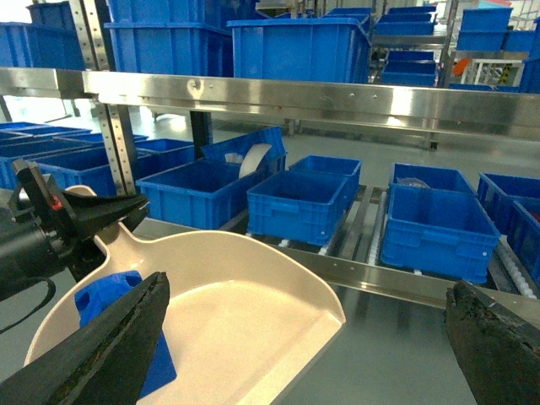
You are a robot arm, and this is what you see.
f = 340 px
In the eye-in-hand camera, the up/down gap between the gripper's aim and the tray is seventeen centimetres down.
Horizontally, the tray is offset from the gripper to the left.
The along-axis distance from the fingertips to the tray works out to fourteen centimetres.
